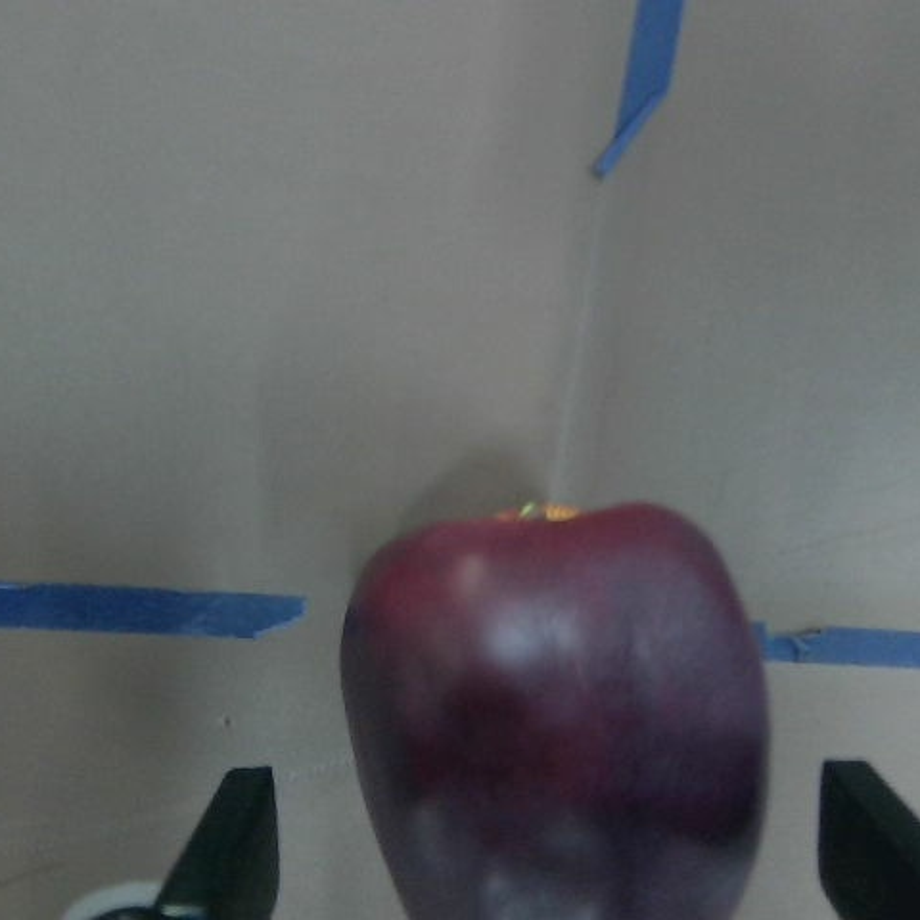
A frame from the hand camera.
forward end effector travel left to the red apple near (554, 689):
0.8 cm
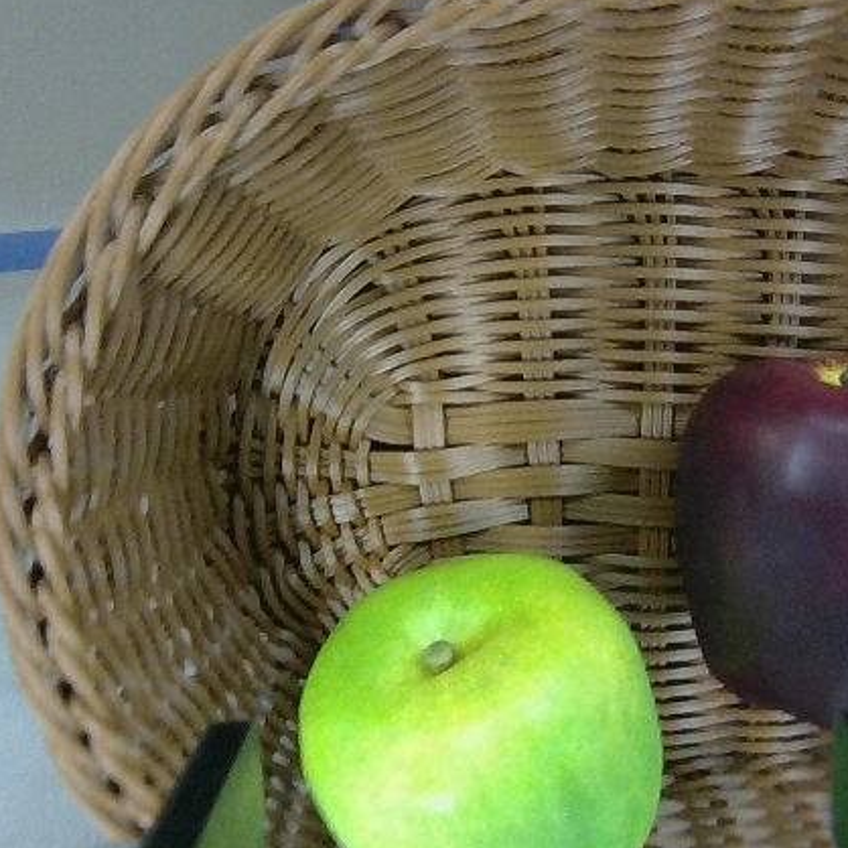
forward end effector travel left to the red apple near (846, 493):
5.0 cm
